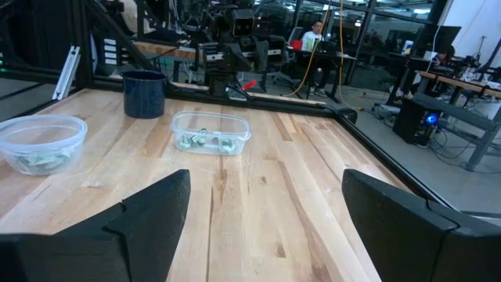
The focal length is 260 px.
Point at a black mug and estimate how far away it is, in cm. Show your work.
Location: (145, 92)
Edge pixels: (124, 94), (164, 94)
Apparent span = 164 - 124 = 40 px
Actual span ≈ 8.4 cm
Depth = focal length × actual span / apparent span = 260 × 8.4 / 40 = 54.6 cm
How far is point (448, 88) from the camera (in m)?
3.054
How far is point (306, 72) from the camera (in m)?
3.477
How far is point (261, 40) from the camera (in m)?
0.569
